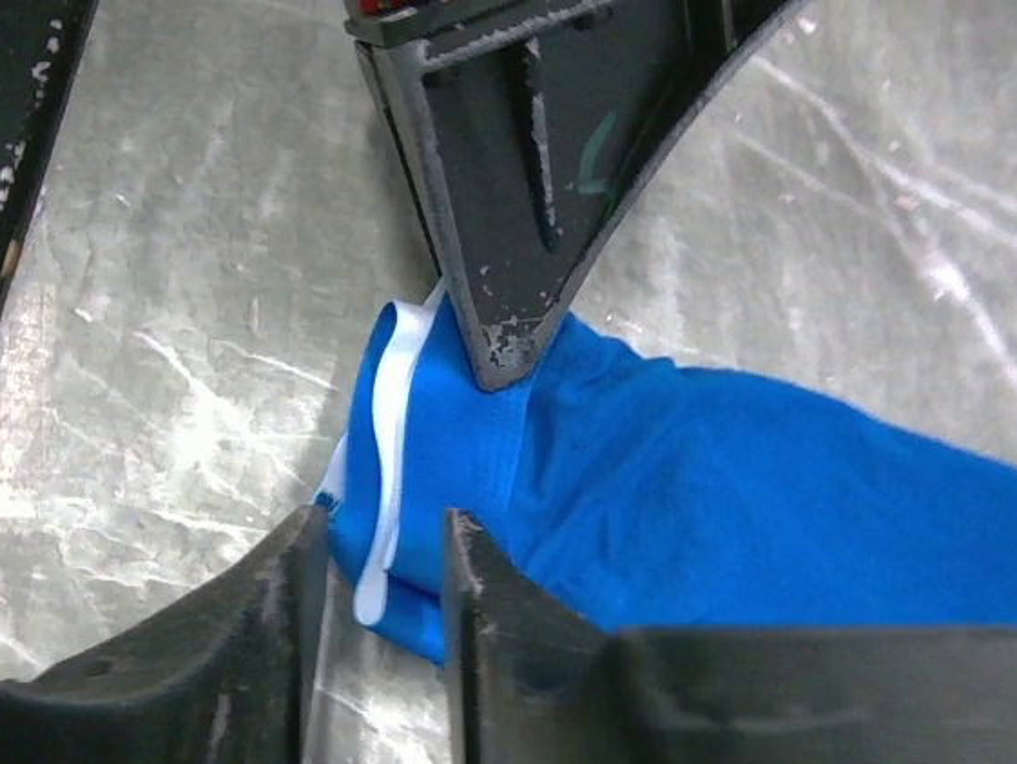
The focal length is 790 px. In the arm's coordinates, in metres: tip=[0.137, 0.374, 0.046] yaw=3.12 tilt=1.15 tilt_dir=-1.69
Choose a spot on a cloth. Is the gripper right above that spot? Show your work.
Cloth: pixel (697, 498)
Going straight down, the gripper lands at: (365, 545)
Gap right in the image ≈ 0.080 m
Gap up in the image ≈ 0.014 m
Image right, in the arm's axes = (cos(yaw), sin(yaw)) = (cos(3.12), sin(3.12)) = (-1.000, 0.022)
Image up, in the arm's axes = (-sin(yaw), cos(yaw)) = (-0.022, -1.000)
Move = gap right × image right + gap up × image up = 0.080 × (-1.000, 0.022) + 0.014 × (-0.022, -1.000) = (-0.080, -0.012) m
New position = tip + move = (0.137, 0.374) + (-0.080, -0.012) = (0.057, 0.362) m
Length of the move = √((-0.080)² + (-0.012)²) = 0.081 m
Lined up (within 0.02 m)? 0.081 ≥ 0.02, so no
